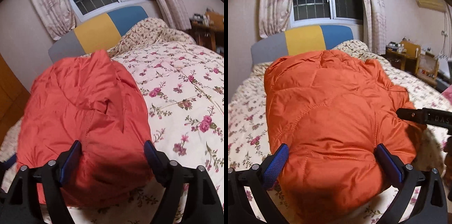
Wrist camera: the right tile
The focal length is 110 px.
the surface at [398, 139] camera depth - 12.3 cm.
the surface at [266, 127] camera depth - 21.1 cm.
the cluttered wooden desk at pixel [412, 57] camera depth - 128.6 cm.
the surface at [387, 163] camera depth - 7.8 cm.
